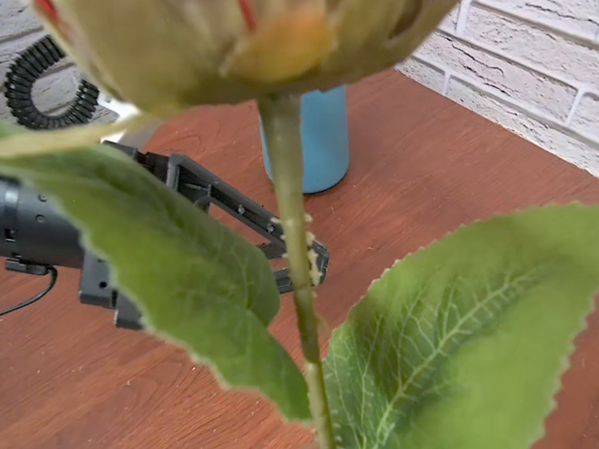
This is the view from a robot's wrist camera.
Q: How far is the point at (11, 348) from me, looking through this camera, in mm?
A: approximately 390 mm
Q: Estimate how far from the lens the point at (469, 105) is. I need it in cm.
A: approximately 56.5 cm
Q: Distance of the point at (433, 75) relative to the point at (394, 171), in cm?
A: approximately 18.6 cm
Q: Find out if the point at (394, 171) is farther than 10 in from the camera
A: yes
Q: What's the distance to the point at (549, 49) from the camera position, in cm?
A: approximately 45.5 cm
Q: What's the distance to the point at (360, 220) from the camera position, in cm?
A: approximately 44.4 cm
